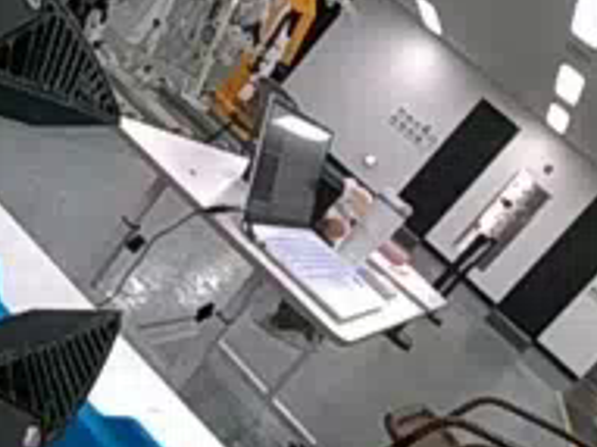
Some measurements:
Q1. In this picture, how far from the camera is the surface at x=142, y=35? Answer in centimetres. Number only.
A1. 528.7

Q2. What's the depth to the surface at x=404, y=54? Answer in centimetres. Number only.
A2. 836.1

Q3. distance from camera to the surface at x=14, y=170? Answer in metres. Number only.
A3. 2.676

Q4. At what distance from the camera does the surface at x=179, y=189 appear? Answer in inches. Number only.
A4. 46.2

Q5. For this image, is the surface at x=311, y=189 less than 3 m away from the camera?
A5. yes

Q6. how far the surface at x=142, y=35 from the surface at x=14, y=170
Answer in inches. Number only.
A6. 113.9

